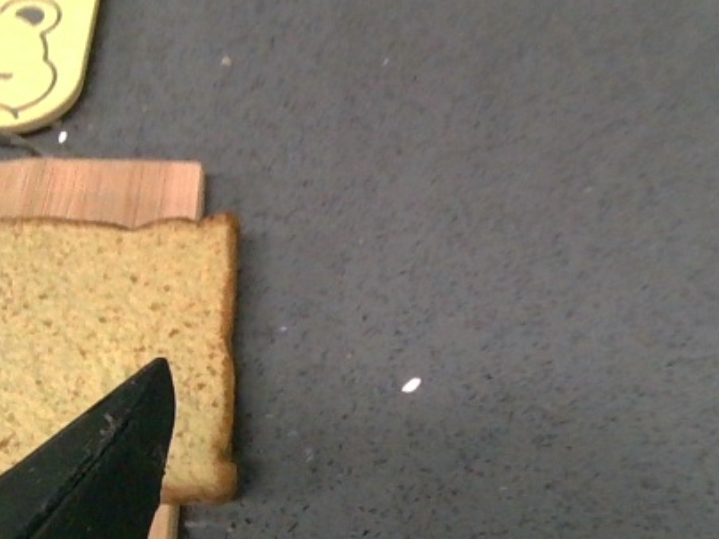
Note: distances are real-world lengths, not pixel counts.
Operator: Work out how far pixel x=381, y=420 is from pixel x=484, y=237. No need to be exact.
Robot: Pixel x=381, y=420 and pixel x=484, y=237 are 11 cm apart.
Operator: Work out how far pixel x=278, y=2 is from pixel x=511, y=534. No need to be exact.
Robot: Pixel x=278, y=2 and pixel x=511, y=534 are 32 cm apart.
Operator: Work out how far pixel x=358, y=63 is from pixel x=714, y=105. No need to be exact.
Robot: Pixel x=358, y=63 and pixel x=714, y=105 are 21 cm apart.
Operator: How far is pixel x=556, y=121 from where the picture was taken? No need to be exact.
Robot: Pixel x=556, y=121 appears at a camera distance of 39 cm.
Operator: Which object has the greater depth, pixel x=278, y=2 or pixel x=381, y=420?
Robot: Of pixel x=278, y=2 and pixel x=381, y=420, the camera is farther from pixel x=278, y=2.
